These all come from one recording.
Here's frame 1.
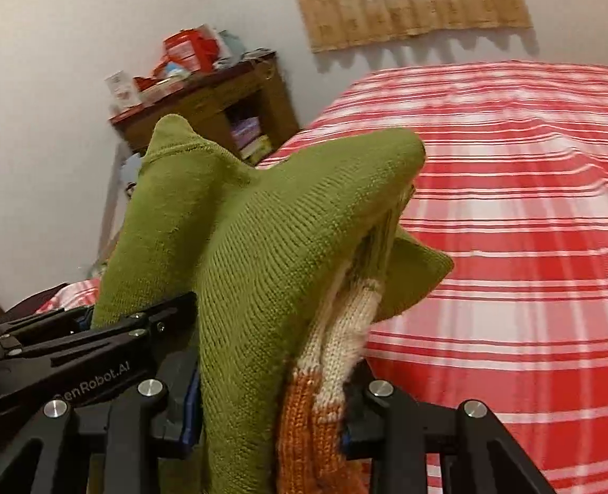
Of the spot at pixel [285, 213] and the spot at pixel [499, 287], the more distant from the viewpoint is the spot at pixel [499, 287].
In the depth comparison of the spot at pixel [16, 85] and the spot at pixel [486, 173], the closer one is the spot at pixel [486, 173].
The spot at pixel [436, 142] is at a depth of 50.7 cm.
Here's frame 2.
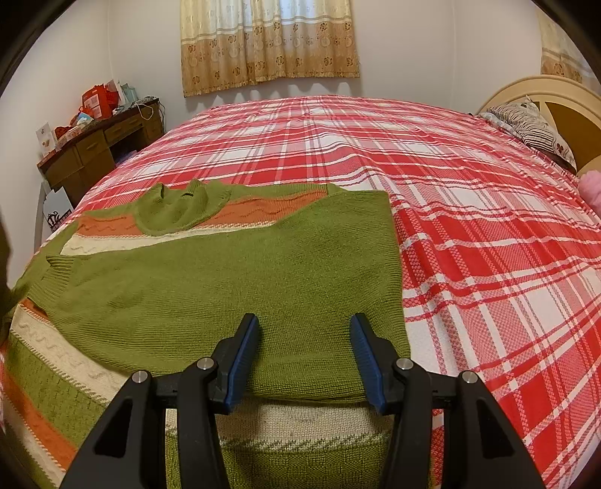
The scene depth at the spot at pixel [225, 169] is 29.2 cm.
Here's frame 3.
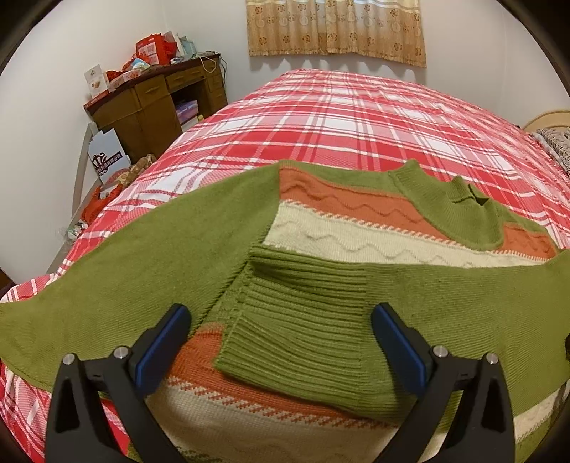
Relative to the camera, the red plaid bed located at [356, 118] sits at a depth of 29.4 cm.
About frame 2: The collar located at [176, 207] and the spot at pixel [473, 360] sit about 27.8 cm from each other.
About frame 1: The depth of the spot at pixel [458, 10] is 138.5 cm.
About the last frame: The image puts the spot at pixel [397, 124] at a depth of 28.6 cm.
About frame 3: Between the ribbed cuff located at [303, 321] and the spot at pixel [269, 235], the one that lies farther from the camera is the spot at pixel [269, 235].
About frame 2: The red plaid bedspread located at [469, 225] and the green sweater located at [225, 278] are 21.9 cm apart.
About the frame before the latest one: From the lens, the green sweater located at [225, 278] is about 14.3 cm away.
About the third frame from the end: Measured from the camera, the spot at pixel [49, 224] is 126.2 cm away.
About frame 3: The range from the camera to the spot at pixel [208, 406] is 7.3 cm.
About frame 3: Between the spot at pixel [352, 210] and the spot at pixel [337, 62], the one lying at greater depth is the spot at pixel [337, 62].
